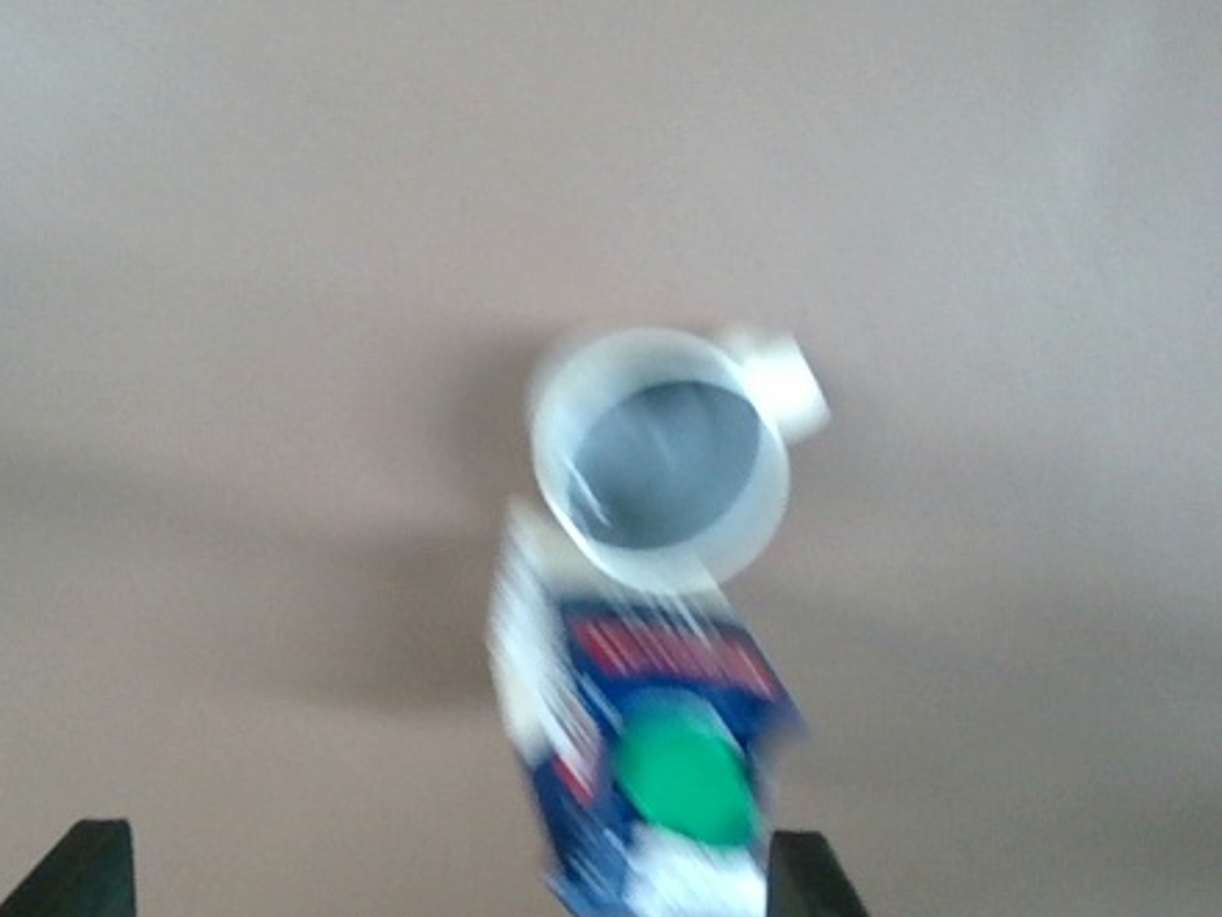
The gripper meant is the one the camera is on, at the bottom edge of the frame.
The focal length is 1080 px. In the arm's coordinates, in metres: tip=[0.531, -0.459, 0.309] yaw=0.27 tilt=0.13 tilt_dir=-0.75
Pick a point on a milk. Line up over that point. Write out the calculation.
Milk: pixel (651, 768)
Going straight down, the gripper lands at: (448, 487)
Offset right in the image ≈ 0.054 m
Offset up in the image ≈ -0.042 m
Image right, in the arm's axes = (cos(yaw), sin(yaw)) = (cos(0.27), sin(0.27)) = (0.964, 0.267)
Image up, in the arm's axes = (-sin(yaw), cos(yaw)) = (-0.267, 0.964)
Move = offset right × image right + offset up × image up = 0.054 × (0.964, 0.267) + (-0.042) × (-0.267, 0.964) = (0.063, -0.026) m
Target = tip + move = (0.531, -0.459) + (0.063, -0.026) = (0.594, -0.485) m
Distance to move = √(0.063² + (-0.026)²) = 0.068 m
Already lined up (within 0.02 m)? 0.068 ≥ 0.02, so no
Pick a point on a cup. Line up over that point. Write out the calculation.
Cup: pixel (662, 459)
Going straight down, the gripper lands at: (448, 487)
Offset right in the image ≈ 0.091 m
Offset up in the image ≈ 0.011 m
Image right, in the arm's axes = (cos(yaw), sin(yaw)) = (cos(0.27), sin(0.27)) = (0.964, 0.267)
Image up, in the arm's axes = (-sin(yaw), cos(yaw)) = (-0.267, 0.964)
Move = offset right × image right + offset up × image up = 0.091 × (0.964, 0.267) + 0.011 × (-0.267, 0.964) = (0.085, 0.035) m
Target = tip + move = (0.531, -0.459) + (0.085, 0.035) = (0.616, -0.424) m
Distance to move = √(0.085² + 0.035²) = 0.092 m
Already lined up (within 0.02 m)? 0.092 ≥ 0.02, so no
